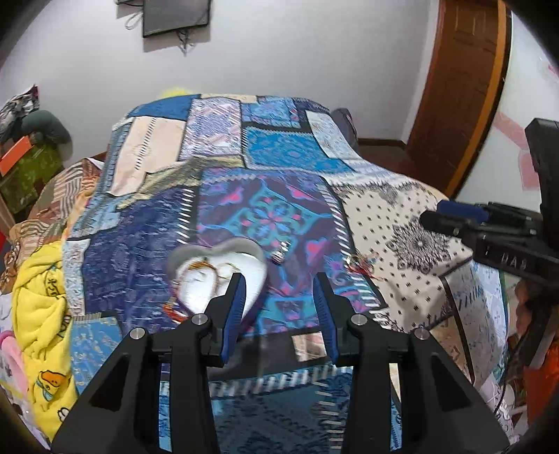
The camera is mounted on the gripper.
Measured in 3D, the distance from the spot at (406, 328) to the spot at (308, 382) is 5 in.
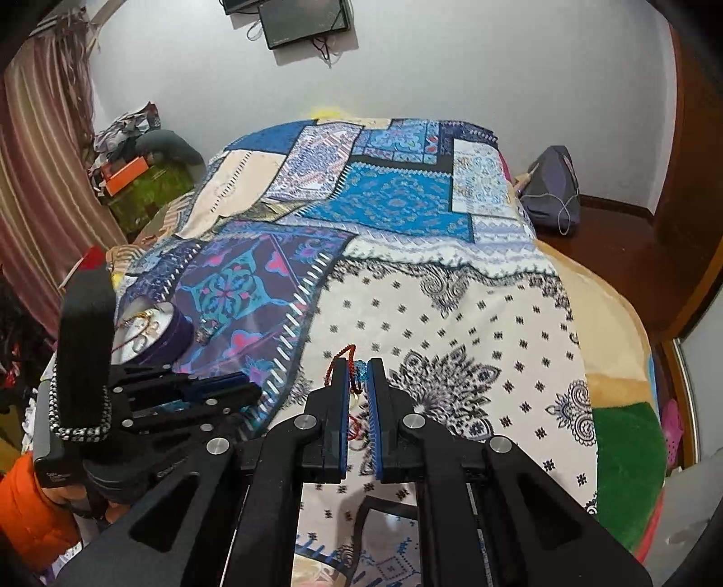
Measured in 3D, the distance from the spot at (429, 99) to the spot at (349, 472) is 56 in.
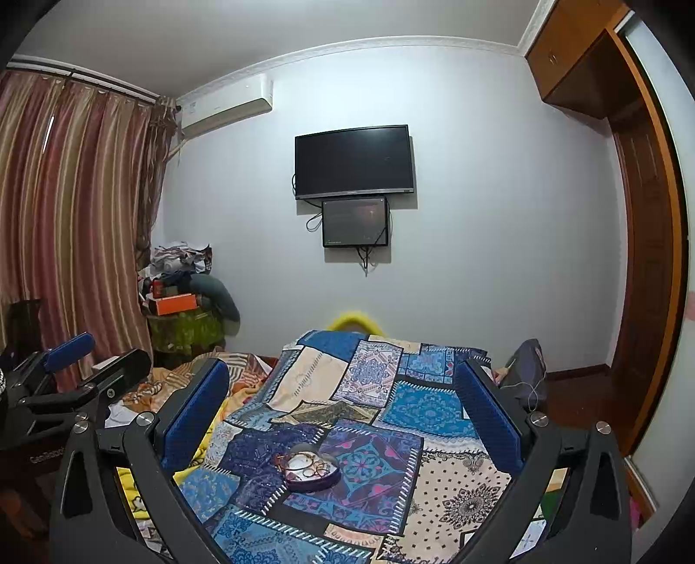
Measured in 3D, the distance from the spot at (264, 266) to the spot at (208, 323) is 23 in.
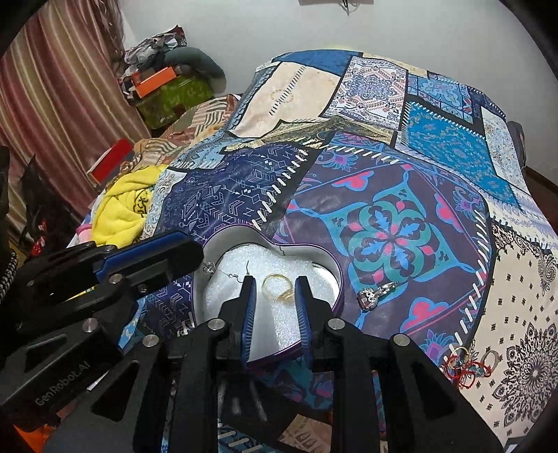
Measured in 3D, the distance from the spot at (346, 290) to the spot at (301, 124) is 14 in.
